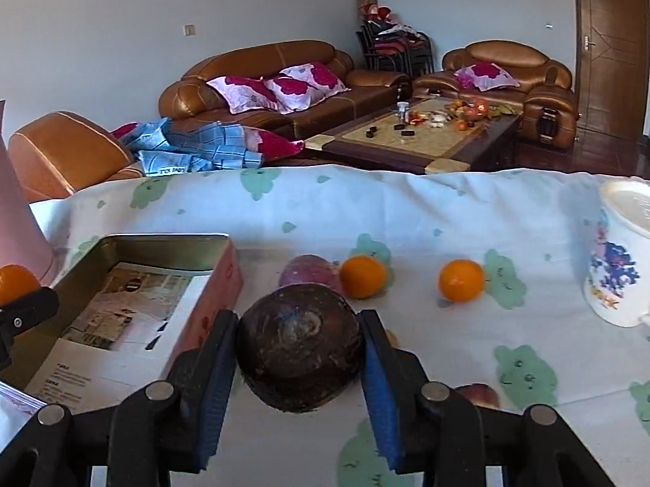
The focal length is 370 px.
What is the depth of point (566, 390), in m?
0.183
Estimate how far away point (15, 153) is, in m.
1.302
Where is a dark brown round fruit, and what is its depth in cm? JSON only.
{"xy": [297, 341], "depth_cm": 9.9}
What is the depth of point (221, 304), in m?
0.287
